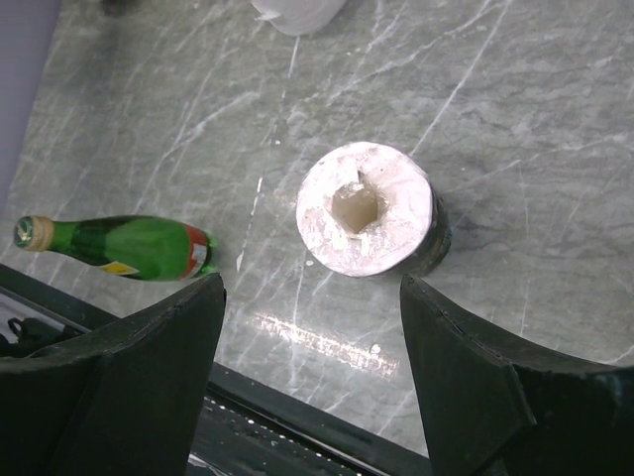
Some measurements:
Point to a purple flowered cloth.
I can't find the purple flowered cloth in this picture.
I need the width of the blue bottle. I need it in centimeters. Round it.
This image doesn't seem to have a blue bottle in it.
